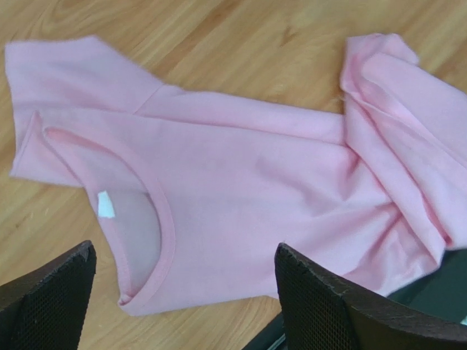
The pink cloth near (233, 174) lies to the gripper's right.
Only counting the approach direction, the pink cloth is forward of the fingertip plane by 0.178 meters.
